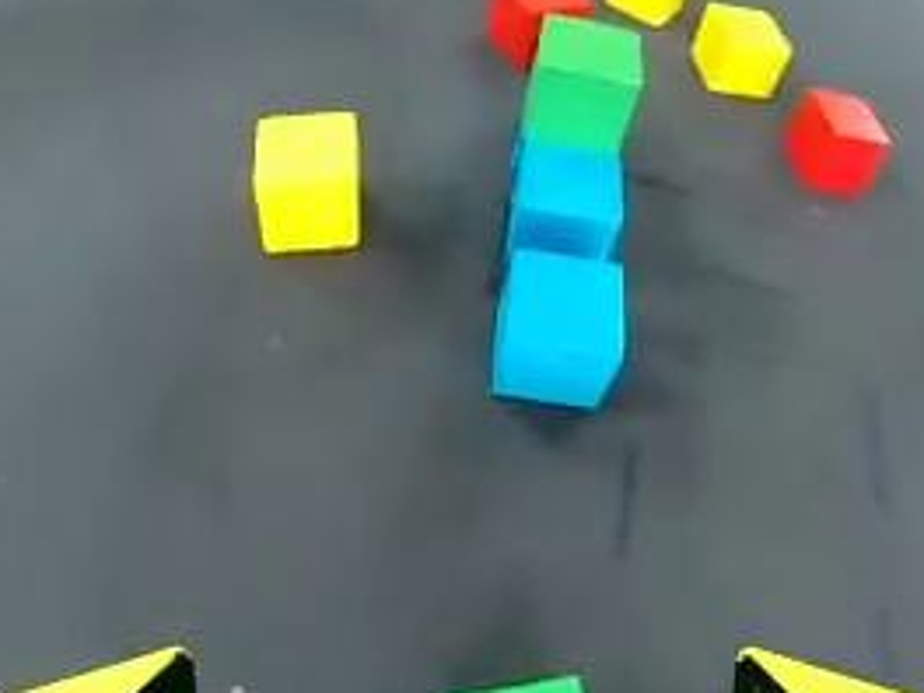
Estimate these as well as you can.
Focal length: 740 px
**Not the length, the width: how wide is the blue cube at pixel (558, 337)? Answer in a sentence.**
From the image, the width of the blue cube at pixel (558, 337) is estimated at 33 millimeters.

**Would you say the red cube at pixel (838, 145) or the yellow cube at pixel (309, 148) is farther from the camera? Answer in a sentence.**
Of the red cube at pixel (838, 145) and the yellow cube at pixel (309, 148), the more distant from the viewpoint is the red cube.

